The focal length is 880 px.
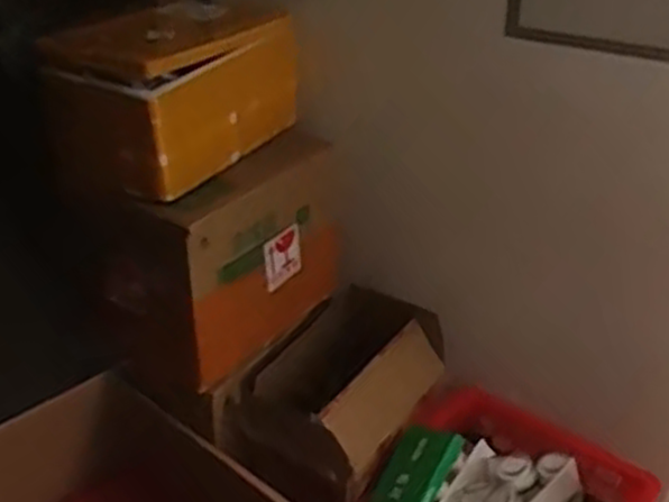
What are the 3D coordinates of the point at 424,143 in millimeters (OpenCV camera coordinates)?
(157, -187, 1551)

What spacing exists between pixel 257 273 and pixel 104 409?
1.036 ft

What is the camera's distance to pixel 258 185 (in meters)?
1.263

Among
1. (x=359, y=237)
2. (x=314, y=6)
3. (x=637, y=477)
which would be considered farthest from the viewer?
(x=359, y=237)

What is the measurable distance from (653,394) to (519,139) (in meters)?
0.665

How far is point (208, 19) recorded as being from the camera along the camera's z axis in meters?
1.304

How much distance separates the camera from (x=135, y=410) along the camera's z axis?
52.13 inches

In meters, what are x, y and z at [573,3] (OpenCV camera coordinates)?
(0.312, -0.323, 1.179)

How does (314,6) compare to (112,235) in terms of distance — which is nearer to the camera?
(314,6)

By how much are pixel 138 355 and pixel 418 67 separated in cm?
63.4

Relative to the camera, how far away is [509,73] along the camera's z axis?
153.1cm

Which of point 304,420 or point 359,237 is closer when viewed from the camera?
point 304,420

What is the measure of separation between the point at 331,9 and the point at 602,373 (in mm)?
1033

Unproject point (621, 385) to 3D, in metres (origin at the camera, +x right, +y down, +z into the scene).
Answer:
(0.613, 0.288, 1.879)

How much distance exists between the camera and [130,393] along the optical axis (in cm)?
131.6

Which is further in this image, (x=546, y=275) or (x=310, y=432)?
(x=546, y=275)

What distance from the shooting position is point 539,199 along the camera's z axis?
171.6 centimetres

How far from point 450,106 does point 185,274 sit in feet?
1.934

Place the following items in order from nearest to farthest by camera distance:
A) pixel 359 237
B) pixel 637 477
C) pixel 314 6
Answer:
1. pixel 314 6
2. pixel 637 477
3. pixel 359 237

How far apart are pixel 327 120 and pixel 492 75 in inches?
12.63

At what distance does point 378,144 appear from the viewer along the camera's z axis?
1504 mm

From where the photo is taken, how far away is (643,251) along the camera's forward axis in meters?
1.759

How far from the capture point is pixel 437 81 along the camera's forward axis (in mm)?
1480
